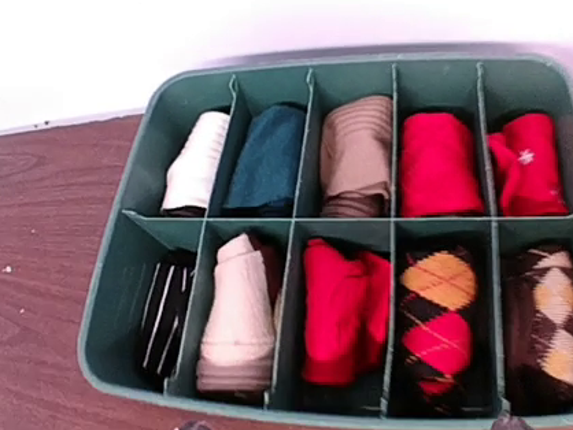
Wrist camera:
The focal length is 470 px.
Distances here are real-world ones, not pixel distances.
(1) Judging from the image, how far is the spot at pixel column 7, row 359 from the spot at pixel column 288, row 81? Tell me briefly.
Solution: I get 35.4 centimeters.
(2) Distance of the spot at pixel column 288, row 81 from camera < 10 centimeters?
Solution: No
(3) Tell me: the spot at pixel column 313, row 397 or the spot at pixel column 206, row 147, which is nearer the camera? Tell me briefly.
Solution: Pretty sure it's the spot at pixel column 313, row 397.
(4) Am I right that the spot at pixel column 565, row 353 is closer to the camera than the spot at pixel column 569, row 91, or not?
Solution: Yes
(5) How far into the scene is the spot at pixel column 7, row 359, counting from the camera? Tell me briefly.
Solution: Its depth is about 37.2 centimeters.
(6) What distance separates the spot at pixel column 65, row 111 from the camera? Tell me briefly.
Solution: 49.7 centimeters from the camera.
